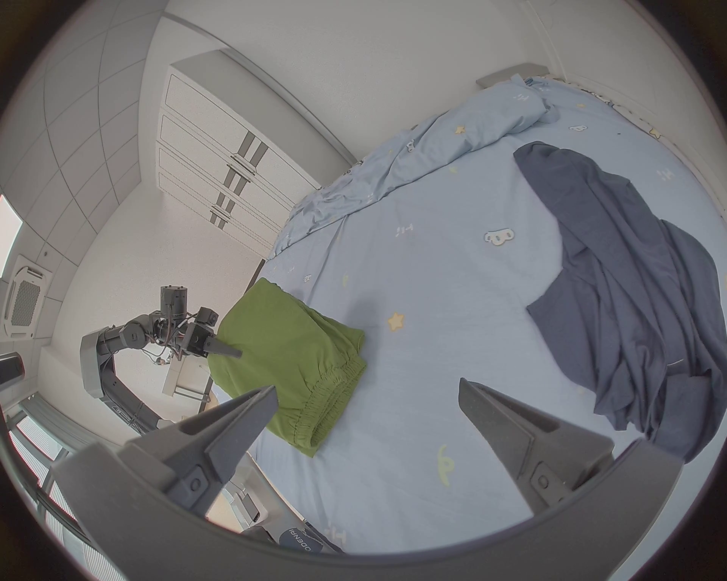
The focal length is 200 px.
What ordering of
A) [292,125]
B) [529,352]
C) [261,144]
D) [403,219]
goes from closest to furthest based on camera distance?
[529,352] < [403,219] < [261,144] < [292,125]

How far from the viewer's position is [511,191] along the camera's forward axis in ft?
1.004

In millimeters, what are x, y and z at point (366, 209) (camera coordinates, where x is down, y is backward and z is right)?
(-292, -672, 13)

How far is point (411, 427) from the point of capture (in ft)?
0.783

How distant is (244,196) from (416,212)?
1.727m

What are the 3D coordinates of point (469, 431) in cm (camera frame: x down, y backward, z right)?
(17.1, -19.1, 13.0)

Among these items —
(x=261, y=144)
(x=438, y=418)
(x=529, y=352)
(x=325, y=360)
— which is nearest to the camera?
(x=529, y=352)

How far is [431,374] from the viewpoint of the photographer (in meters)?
0.263

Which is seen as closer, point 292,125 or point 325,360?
point 325,360

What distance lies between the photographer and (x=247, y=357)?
30.2cm

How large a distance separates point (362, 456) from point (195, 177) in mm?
2338

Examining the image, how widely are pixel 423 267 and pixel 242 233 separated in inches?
92.80

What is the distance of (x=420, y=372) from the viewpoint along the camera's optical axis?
0.904ft

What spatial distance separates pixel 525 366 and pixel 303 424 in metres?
0.338

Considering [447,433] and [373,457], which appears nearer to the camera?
[447,433]

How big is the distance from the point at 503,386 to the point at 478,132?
0.612 meters

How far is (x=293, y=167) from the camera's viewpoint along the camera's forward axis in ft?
3.917

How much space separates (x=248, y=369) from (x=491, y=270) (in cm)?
43.5

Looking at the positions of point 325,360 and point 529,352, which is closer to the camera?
point 529,352

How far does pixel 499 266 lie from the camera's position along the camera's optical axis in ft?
0.883

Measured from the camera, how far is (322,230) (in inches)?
33.67

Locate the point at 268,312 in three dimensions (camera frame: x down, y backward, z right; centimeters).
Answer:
(3.7, -32.8, -16.8)

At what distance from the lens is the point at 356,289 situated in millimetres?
478
